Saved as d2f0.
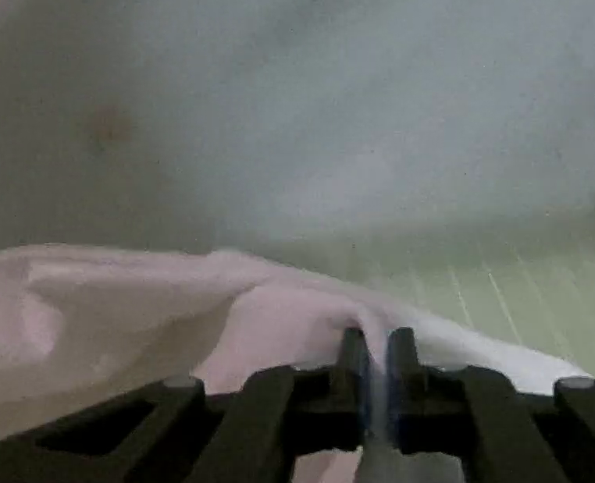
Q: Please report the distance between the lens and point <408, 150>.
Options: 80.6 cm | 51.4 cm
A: 51.4 cm
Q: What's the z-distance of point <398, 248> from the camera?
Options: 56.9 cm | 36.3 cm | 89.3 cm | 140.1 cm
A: 56.9 cm
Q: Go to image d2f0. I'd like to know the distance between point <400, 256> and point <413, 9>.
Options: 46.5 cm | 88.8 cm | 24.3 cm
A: 24.3 cm
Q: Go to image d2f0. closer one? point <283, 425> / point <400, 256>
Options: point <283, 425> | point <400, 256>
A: point <283, 425>
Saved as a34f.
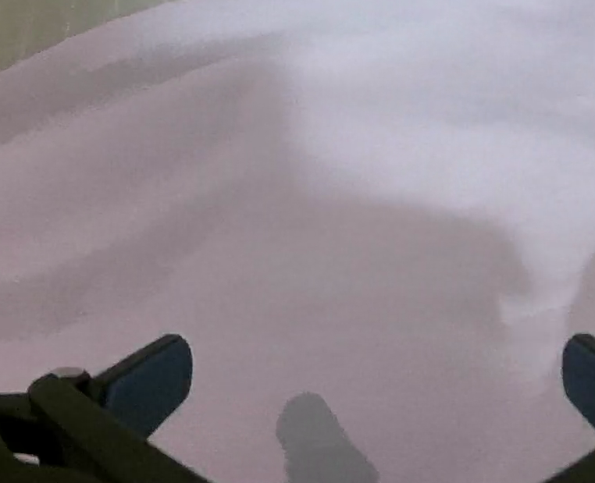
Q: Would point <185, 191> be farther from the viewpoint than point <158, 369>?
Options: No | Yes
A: Yes
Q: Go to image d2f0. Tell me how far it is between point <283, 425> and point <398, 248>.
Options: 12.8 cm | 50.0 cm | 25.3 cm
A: 50.0 cm
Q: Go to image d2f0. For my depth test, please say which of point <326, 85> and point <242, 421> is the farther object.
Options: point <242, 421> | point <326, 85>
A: point <326, 85>
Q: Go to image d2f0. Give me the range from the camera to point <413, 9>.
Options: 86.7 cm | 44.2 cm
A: 44.2 cm
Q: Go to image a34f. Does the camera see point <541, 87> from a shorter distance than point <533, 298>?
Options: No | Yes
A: No
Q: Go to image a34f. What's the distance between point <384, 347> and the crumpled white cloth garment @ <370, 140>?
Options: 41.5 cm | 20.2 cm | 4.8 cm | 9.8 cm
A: 9.8 cm
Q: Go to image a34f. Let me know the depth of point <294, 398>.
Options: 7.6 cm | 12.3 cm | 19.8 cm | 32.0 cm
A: 19.8 cm
